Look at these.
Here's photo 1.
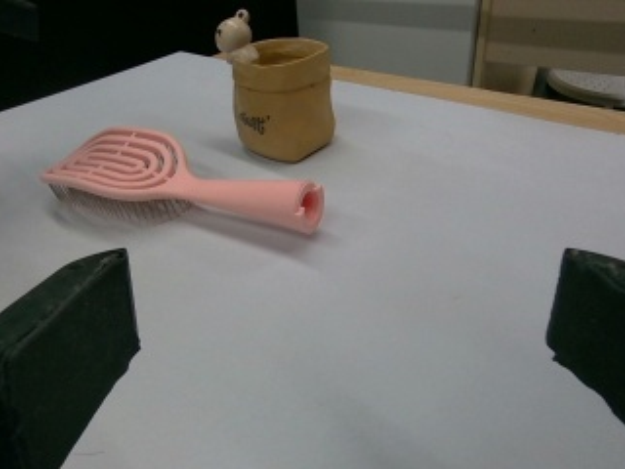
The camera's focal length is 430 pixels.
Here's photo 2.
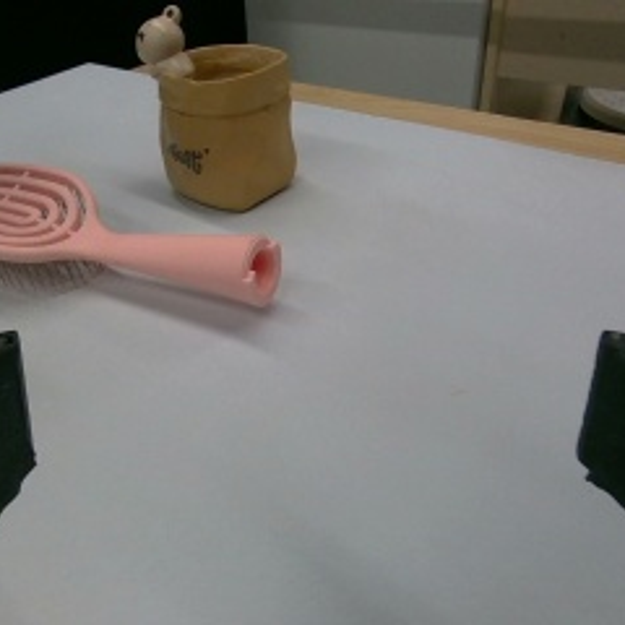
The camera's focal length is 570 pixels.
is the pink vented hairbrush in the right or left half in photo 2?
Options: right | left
left

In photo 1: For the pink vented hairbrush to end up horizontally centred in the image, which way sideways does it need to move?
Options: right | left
right

